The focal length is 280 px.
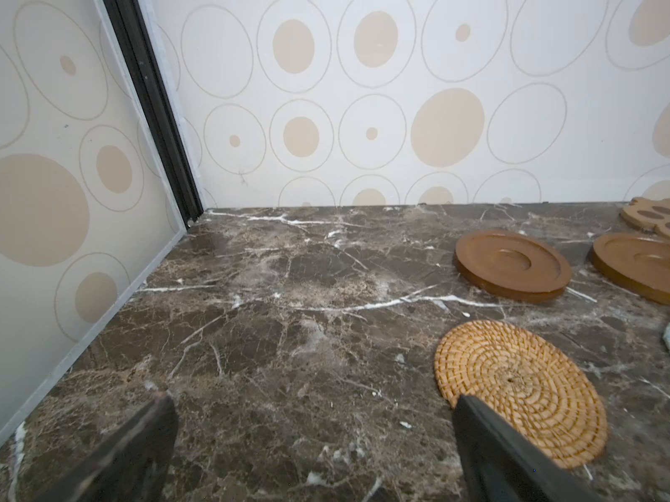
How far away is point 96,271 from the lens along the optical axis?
33.0 cm

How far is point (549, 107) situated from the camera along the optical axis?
0.424 m

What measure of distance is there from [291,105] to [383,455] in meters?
0.422

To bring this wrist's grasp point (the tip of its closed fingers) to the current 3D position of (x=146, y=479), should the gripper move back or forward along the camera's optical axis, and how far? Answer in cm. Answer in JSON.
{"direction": "back", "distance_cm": 1.8}

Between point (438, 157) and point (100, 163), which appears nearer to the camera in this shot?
point (100, 163)

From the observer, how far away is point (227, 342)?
0.255m

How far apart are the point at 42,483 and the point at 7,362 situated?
136 millimetres

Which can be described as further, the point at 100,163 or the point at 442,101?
the point at 442,101

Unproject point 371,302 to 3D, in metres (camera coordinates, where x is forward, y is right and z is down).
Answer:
(0.289, 0.036, 0.049)

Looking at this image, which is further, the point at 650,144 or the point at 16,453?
the point at 650,144

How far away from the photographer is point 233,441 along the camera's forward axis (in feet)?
0.624

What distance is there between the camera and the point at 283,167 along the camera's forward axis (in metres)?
0.475

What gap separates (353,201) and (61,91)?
1.315 feet

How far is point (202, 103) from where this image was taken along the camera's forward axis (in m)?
0.426

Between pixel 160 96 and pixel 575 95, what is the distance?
592 mm

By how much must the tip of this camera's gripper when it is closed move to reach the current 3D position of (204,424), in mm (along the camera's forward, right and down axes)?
(105, -88, 67)

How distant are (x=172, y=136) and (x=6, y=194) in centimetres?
23.0

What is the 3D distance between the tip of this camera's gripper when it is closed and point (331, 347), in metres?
0.156

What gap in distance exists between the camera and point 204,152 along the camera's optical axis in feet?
1.528

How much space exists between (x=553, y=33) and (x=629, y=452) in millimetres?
434

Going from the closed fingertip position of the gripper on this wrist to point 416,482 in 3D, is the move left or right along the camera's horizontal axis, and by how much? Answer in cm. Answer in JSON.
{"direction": "right", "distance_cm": 5.5}

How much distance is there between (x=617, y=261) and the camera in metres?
0.318

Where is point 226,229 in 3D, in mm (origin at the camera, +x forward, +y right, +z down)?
(417, -165, -30)

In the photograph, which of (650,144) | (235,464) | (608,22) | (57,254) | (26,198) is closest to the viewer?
(235,464)

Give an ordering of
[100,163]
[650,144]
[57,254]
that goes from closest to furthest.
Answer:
1. [57,254]
2. [100,163]
3. [650,144]

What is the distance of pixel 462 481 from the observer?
17.4 centimetres

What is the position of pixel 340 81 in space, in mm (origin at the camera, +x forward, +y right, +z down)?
(410, 6, -229)
